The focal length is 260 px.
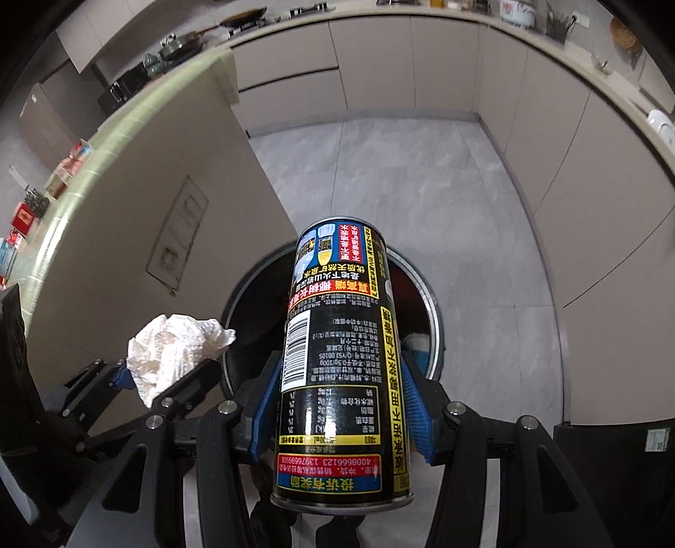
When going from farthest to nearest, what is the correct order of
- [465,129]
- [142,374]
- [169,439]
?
[465,129], [142,374], [169,439]

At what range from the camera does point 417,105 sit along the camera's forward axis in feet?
4.188

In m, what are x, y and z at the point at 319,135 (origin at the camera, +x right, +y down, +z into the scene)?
(-0.130, -0.993, 1.446)

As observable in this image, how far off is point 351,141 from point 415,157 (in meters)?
0.400

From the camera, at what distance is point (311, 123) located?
1498 millimetres

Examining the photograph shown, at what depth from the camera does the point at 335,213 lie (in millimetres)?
1150

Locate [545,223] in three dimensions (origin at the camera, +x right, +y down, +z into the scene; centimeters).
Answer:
(84.5, -27.9, 79.2)

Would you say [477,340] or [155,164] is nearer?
[155,164]

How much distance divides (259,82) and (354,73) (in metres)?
0.581

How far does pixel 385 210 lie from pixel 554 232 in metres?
0.746

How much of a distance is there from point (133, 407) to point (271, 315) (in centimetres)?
24.1

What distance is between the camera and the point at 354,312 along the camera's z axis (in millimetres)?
101

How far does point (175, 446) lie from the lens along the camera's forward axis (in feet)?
0.202

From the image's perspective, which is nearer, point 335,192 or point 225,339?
point 225,339

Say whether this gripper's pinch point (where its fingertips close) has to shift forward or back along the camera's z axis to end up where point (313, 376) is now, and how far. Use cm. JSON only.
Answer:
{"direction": "back", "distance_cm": 4.1}

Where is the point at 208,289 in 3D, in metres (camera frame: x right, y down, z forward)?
(-0.239, -0.002, 0.430)

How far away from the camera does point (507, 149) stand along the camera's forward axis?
3.232ft

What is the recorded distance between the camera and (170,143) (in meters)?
0.288

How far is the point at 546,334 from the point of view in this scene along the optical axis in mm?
771

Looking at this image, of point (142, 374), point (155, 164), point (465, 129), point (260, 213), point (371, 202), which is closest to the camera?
point (142, 374)

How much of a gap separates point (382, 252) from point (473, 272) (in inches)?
37.17

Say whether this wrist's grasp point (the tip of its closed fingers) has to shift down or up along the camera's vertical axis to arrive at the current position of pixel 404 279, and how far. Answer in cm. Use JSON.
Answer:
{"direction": "up", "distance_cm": 4.8}

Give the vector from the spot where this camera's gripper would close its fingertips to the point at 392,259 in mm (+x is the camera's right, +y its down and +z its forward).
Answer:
(53, -68, 133)

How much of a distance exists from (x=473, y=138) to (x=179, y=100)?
5.186 feet

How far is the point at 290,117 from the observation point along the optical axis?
144.9cm

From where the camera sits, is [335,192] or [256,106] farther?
[256,106]

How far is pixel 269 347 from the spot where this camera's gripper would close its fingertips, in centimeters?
24.5
